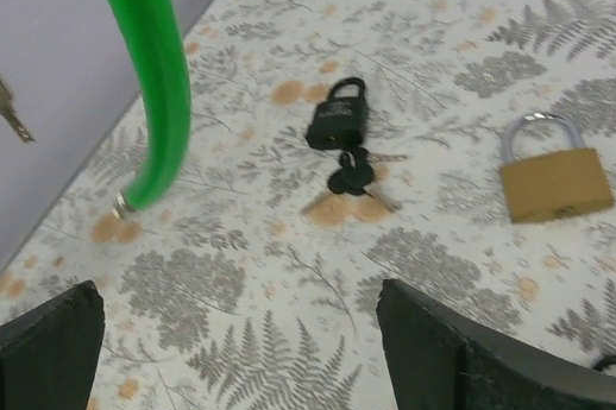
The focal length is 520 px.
**Question:** Quick sanity check: is the black padlock located at [337, 127] closer than 90 cm to the end effector tips? Reply YES or NO.
**Answer:** YES

**Question:** The brass padlock located at [554, 182]: still ahead of the fingertips after they advance 10 cm in the direction they face? Reply YES or NO.
**Answer:** YES

**Question:** Lateral shift needed to align the end effector with the brass padlock located at [554, 182] (centimeters)?
**Answer:** The arm's lateral step to align the jaws with the brass padlock located at [554, 182] is 23.1 cm right.

